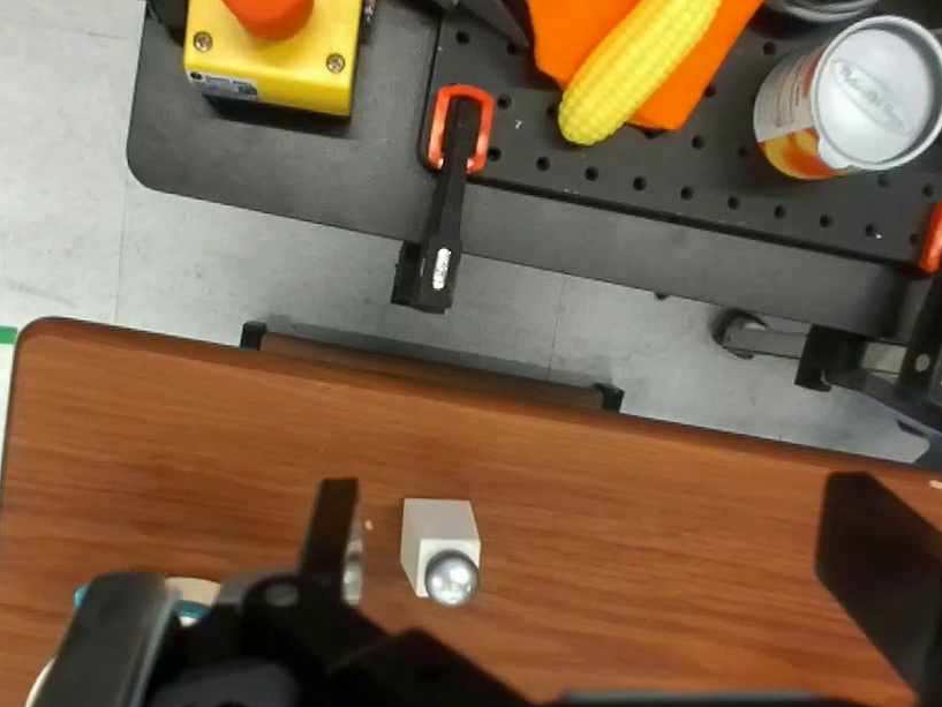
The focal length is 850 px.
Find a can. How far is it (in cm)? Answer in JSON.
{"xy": [853, 99], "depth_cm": 37.5}
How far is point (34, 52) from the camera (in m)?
1.059
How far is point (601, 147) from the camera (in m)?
0.423
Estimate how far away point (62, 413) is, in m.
0.429
